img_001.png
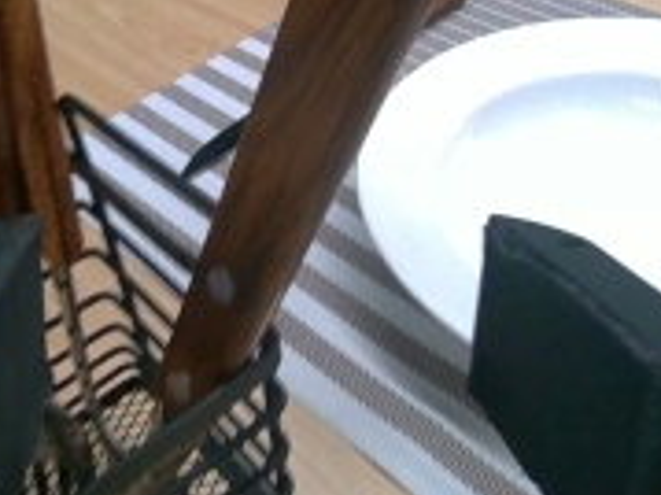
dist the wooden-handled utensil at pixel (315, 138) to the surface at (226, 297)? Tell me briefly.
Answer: ~32 millimeters
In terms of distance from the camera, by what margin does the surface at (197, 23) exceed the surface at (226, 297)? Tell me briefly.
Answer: 330 millimeters more distance.
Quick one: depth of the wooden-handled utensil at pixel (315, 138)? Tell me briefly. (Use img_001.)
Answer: Looks like 107 millimeters.
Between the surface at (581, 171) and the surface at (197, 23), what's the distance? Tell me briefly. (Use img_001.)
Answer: 228 millimeters
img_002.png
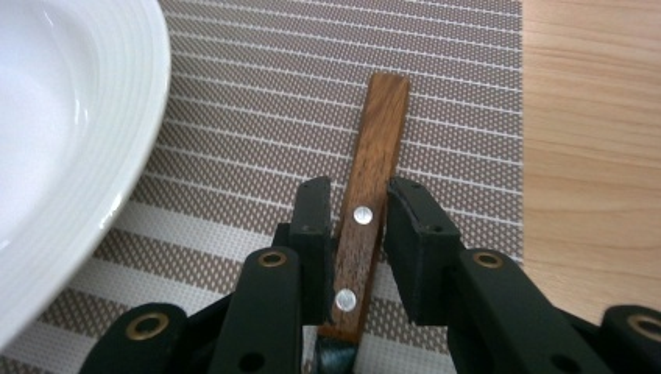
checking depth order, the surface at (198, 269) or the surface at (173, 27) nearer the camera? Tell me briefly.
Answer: The surface at (198, 269) is closest.
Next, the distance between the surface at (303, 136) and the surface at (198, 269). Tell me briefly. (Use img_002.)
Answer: Around 61 millimeters.
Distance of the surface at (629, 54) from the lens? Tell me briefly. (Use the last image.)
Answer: Looks like 150 millimeters.
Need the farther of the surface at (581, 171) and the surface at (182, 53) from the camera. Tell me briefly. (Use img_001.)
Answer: The surface at (182, 53).
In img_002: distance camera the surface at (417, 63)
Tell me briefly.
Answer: Roughly 149 millimeters from the viewpoint.
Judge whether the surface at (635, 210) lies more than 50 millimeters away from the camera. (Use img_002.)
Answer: Yes.
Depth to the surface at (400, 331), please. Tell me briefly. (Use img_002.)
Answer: 101 millimeters.
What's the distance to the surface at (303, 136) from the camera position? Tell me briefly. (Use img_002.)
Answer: I'd say 133 millimeters.
